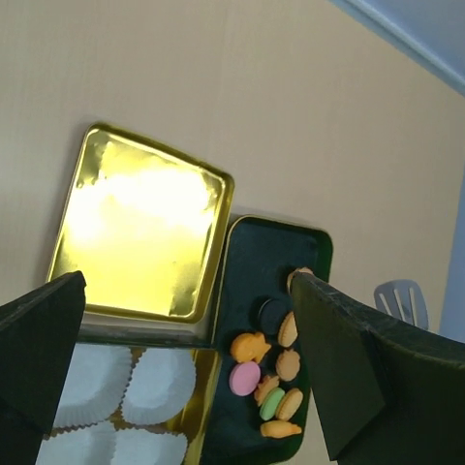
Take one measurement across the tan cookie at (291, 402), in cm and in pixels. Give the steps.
Physical size ≈ 4.4 cm
Edge pixels: (280, 419), (299, 390)
Apparent size = √((299 − 280)² + (419 − 390)²) = 35 px
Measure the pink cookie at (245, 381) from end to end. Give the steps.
Physical size ≈ 4.1 cm
Edge pixels: (245, 363), (245, 395)
Apparent size = 395 − 363 = 32 px
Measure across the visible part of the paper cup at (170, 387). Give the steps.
Physical size ≈ 7.0 cm
Edge pixels: (128, 387), (194, 387)
Apparent size = 194 − 128 = 66 px
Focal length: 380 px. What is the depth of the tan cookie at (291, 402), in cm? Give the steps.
Depth = focal length × physical size / apparent size = 380 × 4.4 / 35 = 47.8 cm
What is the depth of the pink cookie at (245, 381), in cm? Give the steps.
Depth = focal length × physical size / apparent size = 380 × 4.1 / 32 = 48.7 cm
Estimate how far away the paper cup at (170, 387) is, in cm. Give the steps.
Depth = focal length × physical size / apparent size = 380 × 7.0 / 66 = 40.3 cm
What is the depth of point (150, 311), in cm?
39.9
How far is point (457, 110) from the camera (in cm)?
70.4
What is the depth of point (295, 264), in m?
0.507
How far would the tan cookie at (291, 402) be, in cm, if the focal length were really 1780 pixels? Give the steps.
Depth = focal length × physical size / apparent size = 1780 × 4.4 / 35 = 223.8 cm
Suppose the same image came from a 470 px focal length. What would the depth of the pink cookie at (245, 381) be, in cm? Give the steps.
Depth = focal length × physical size / apparent size = 470 × 4.1 / 32 = 60.2 cm
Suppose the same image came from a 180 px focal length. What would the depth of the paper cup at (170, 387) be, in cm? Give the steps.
Depth = focal length × physical size / apparent size = 180 × 7.0 / 66 = 19.1 cm
